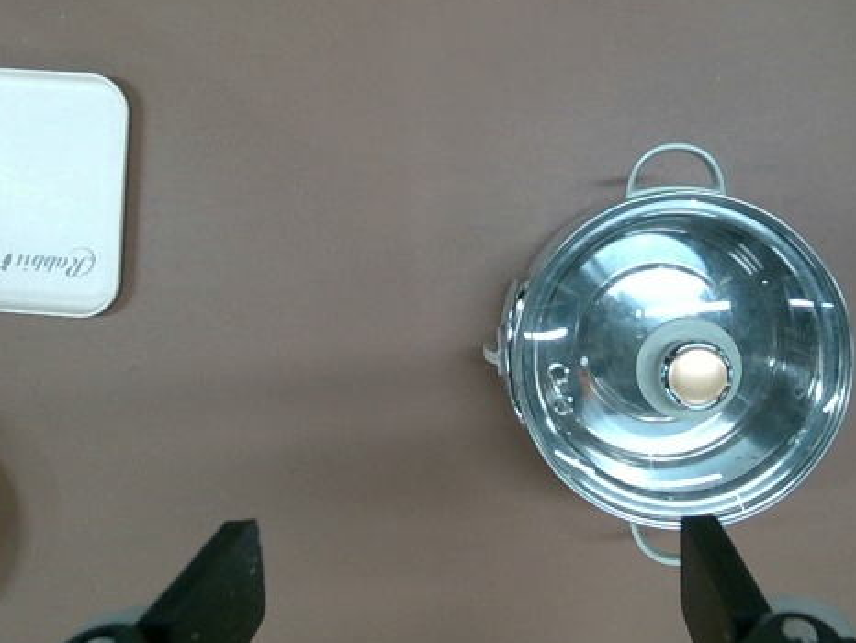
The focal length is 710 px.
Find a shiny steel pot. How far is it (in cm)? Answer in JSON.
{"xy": [671, 351], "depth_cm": 46.5}
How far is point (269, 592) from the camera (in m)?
0.654
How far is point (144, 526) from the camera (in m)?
0.656
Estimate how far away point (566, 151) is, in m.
0.634
